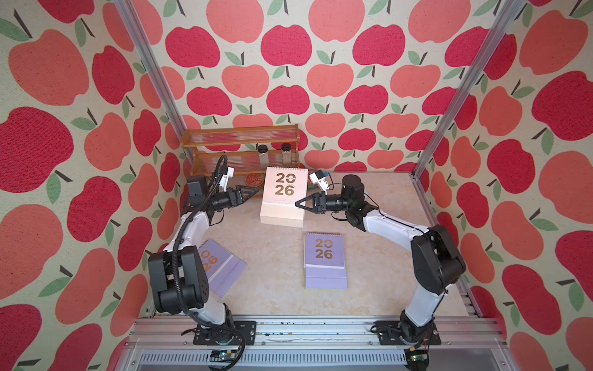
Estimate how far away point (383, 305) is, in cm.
81.4
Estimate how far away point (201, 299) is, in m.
0.46
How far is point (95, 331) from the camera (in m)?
0.65
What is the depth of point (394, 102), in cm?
97.3
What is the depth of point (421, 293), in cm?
57.4
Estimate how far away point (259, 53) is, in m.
0.84
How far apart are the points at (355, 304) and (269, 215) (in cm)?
44.6
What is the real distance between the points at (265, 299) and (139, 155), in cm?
67.9
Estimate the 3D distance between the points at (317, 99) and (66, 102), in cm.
78.8
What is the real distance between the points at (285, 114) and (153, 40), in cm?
53.6
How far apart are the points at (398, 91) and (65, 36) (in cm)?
105.1
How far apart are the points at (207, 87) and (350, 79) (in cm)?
57.9
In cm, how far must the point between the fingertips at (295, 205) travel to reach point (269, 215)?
9.7
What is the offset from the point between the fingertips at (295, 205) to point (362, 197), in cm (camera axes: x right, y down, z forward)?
21.1, -2.6, -6.1
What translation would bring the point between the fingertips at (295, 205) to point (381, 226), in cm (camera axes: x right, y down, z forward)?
23.3, 4.9, -15.9
